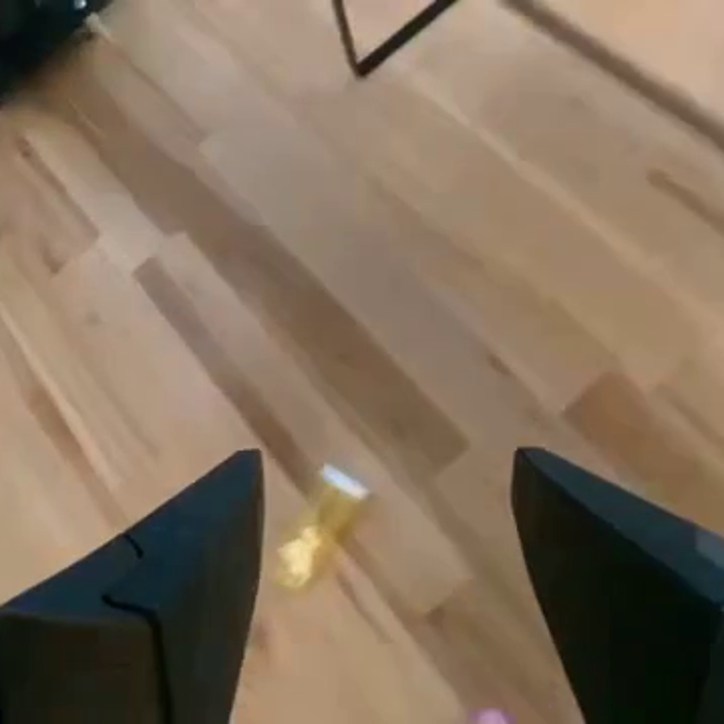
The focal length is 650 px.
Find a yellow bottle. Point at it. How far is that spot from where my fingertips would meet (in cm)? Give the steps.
Where the fingertips would meet: pixel (400, 472), depth ≈ 10.9 cm
Yellow bottle: pixel (314, 527), depth ≈ 34.5 cm
Forward = object depth − fingertip depth = 34.5 − 10.9 = 23.6 cm
Right of the fingertips ≈ -2.2 cm
Down from the fingertips ≈ 6.9 cm
Straight-line distance = √(forward² + right² + down²) = √(23.6² + (-2.2)² + 6.9²) = 24.7 cm
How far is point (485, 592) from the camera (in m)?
0.320
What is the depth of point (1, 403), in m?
0.415
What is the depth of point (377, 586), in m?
0.331
